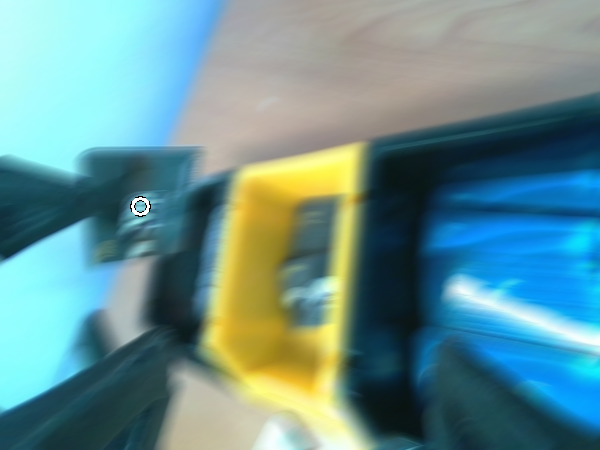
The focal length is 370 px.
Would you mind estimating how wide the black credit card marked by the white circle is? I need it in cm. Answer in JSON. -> {"estimate_cm": 5}
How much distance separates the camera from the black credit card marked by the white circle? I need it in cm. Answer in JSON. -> {"estimate_cm": 21}
